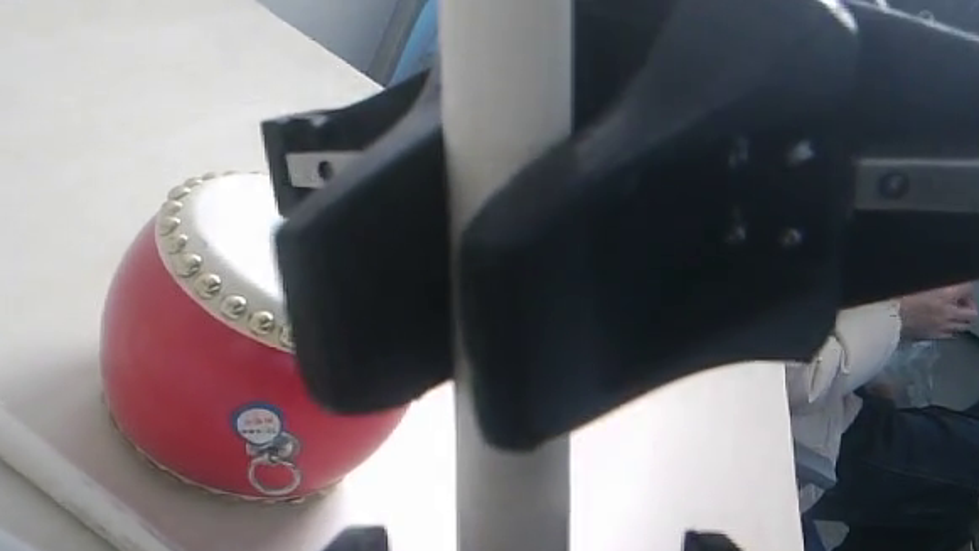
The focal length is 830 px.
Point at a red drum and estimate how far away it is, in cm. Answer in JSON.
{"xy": [194, 371], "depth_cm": 31.5}
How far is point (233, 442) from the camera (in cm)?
32.5
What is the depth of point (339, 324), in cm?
10.0
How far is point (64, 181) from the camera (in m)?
0.468
